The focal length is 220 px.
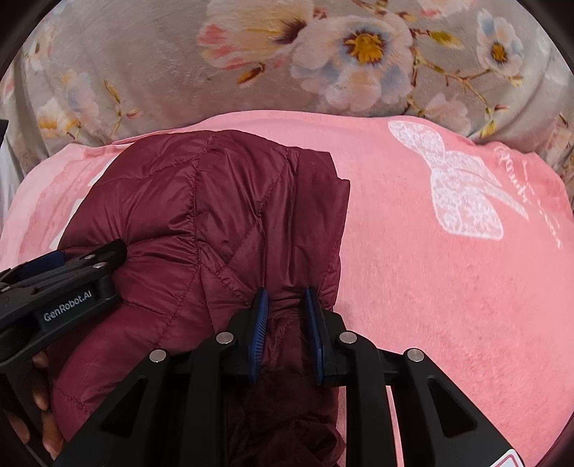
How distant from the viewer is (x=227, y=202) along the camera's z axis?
121 millimetres

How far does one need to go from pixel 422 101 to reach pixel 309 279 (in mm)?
421

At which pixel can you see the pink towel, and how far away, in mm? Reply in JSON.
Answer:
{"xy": [448, 269], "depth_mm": 153}

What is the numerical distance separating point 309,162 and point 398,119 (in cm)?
33.0

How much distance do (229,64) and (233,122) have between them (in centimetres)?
10.4

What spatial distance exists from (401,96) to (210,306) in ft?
1.44

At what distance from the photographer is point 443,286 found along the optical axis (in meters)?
0.14

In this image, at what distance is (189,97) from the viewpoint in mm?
307

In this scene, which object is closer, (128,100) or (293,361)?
(293,361)

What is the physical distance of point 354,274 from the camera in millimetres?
161

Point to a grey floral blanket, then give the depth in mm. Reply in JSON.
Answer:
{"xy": [179, 65], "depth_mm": 243}

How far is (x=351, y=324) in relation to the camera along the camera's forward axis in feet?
0.44

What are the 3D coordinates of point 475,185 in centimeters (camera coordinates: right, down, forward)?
(25.9, -7.6, 21.9)

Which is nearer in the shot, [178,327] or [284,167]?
[178,327]

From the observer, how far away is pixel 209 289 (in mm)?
110

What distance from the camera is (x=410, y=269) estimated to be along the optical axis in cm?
15.8

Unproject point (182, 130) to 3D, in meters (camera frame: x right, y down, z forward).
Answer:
(-0.206, -0.213, 0.356)

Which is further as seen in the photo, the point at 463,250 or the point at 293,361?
the point at 463,250

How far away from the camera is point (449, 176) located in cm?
23.7
